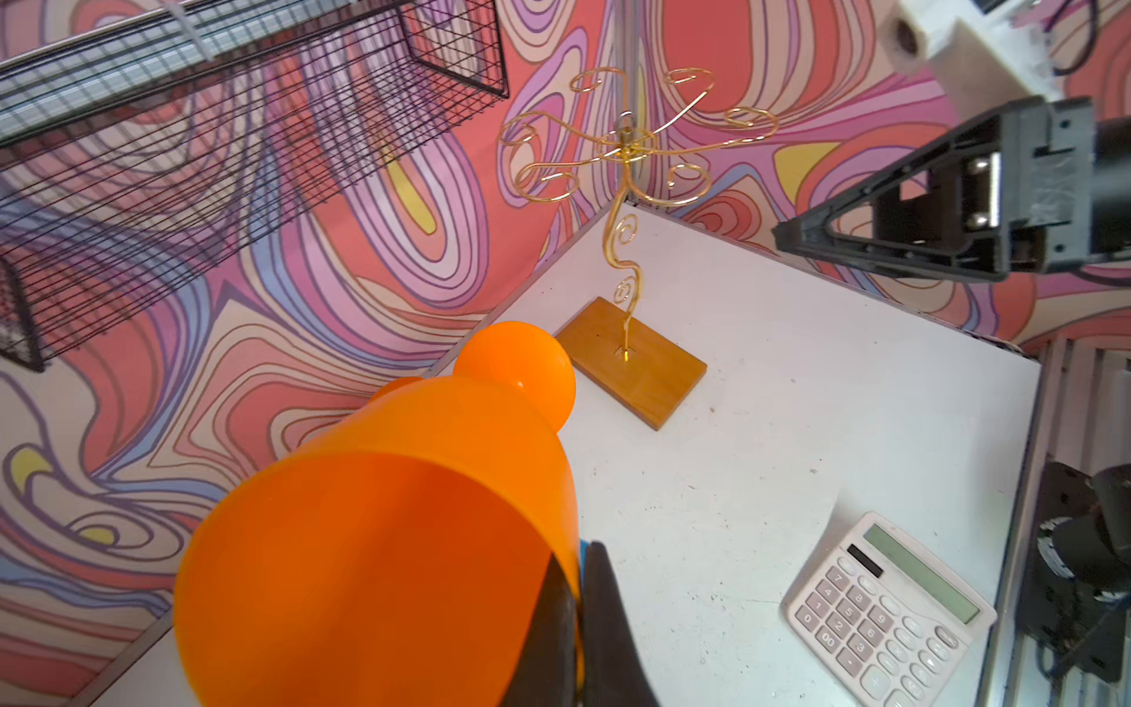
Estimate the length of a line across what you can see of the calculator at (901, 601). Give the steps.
Physical size: about 14.8 cm
Edges: (838, 678), (937, 559)
Size in the image = sqrt((937 - 838)^2 + (678 - 559)^2) = 155 px
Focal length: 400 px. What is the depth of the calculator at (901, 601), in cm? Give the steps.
Depth = focal length * physical size / size in the image = 400 * 14.8 / 155 = 38.2 cm
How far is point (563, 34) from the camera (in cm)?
61.2
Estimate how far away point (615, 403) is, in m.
0.582
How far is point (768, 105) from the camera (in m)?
0.618
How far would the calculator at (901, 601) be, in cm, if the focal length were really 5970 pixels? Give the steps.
Depth = focal length * physical size / size in the image = 5970 * 14.8 / 155 = 570.0 cm
